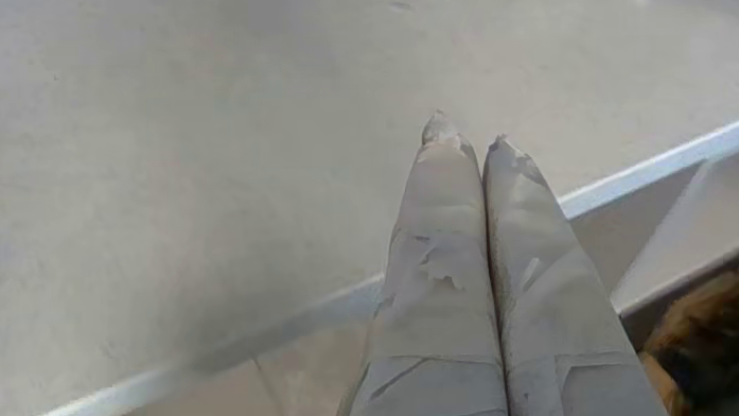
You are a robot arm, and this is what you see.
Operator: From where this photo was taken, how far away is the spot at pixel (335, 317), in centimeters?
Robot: 46.3
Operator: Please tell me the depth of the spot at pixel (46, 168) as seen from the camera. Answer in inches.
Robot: 19.4
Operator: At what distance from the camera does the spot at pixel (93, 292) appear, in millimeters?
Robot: 442
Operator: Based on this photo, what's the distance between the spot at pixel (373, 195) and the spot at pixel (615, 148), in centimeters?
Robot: 21.1
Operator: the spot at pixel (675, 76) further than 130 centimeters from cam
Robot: No.
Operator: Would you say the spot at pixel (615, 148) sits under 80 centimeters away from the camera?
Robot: Yes.
